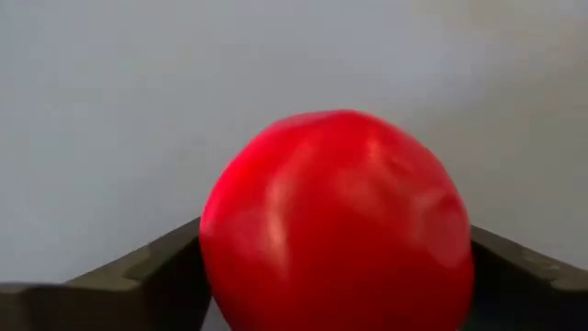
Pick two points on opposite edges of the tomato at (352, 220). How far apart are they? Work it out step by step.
True size ~ 7.2 cm
Opposite edges: (200, 220), (467, 220)
Size in pixels = 467 - 200 = 267 px
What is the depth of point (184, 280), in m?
0.074
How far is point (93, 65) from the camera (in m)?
0.138
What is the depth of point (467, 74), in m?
0.164
